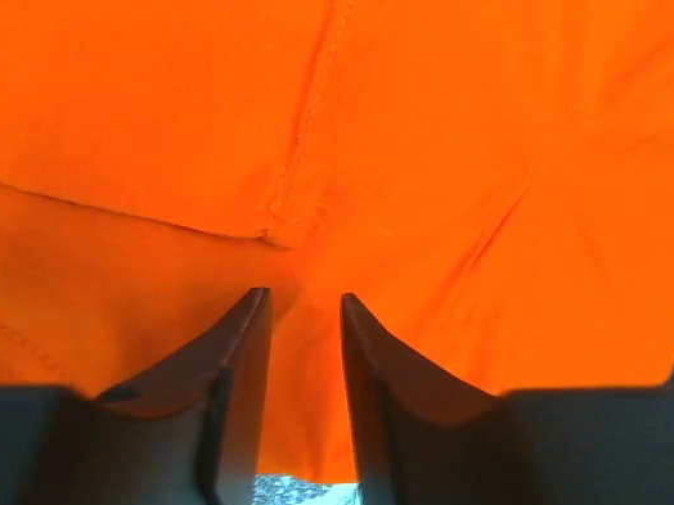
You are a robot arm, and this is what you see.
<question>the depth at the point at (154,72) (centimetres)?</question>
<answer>Roughly 12.9 centimetres from the viewpoint.</answer>
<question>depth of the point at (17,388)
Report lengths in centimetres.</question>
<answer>About 3.3 centimetres.</answer>
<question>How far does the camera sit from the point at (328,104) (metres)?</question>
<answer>Approximately 0.155 metres.</answer>
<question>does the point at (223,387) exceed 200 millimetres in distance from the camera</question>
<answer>nope</answer>
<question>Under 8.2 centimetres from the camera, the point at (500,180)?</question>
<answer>nope</answer>
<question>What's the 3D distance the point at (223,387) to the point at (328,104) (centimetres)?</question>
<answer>Around 10.3 centimetres, point to point.</answer>
